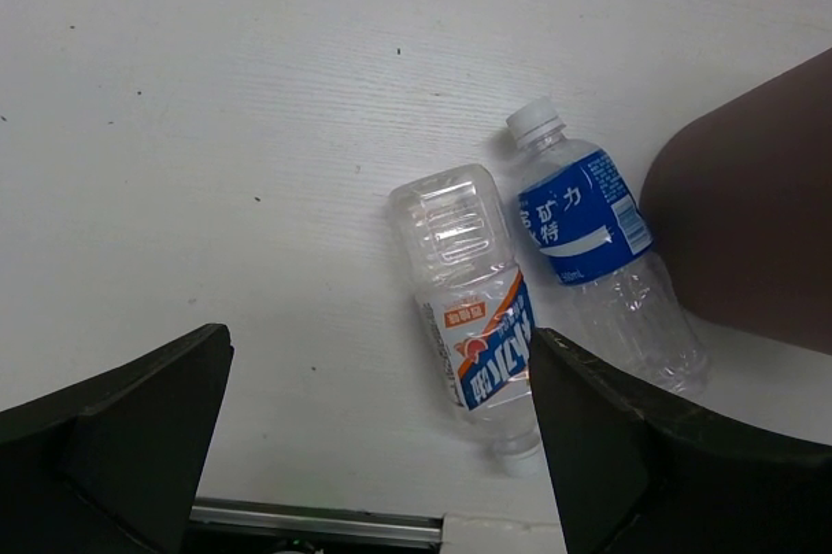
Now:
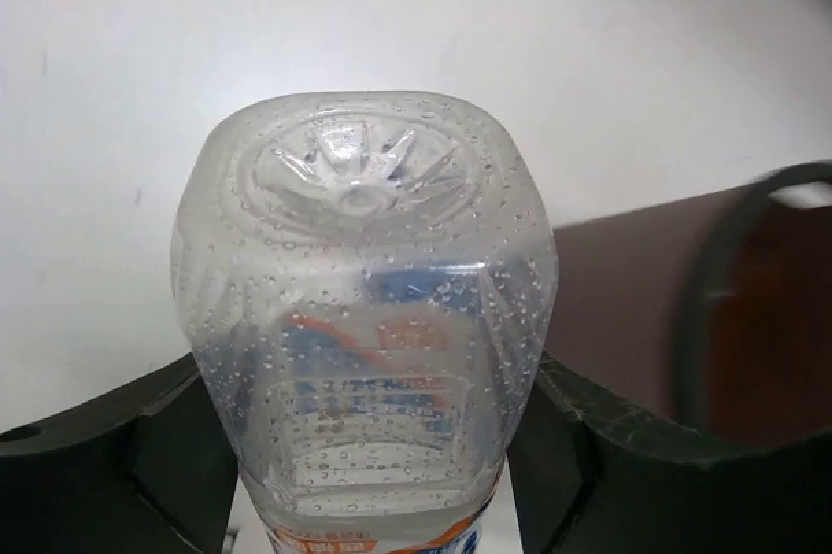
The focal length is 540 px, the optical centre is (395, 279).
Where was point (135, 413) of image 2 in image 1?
on the gripper
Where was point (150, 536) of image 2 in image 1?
on the gripper
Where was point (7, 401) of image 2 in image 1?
hidden
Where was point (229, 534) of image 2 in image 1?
[434, 523]
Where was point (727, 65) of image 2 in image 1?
out of view
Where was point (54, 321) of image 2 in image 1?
hidden
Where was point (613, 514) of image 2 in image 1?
on the gripper
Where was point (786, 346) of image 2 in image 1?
out of view
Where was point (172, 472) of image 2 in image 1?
on the gripper
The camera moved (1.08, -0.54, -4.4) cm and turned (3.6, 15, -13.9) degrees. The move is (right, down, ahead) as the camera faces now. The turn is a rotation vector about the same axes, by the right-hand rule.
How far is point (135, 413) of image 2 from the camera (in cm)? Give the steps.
Same point in image 1: it moves with the camera, so can't triangulate
Estimated depth ~ 8.4 cm
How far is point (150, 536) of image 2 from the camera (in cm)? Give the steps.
Same point in image 1: it moves with the camera, so can't triangulate
Estimated depth ~ 8.3 cm
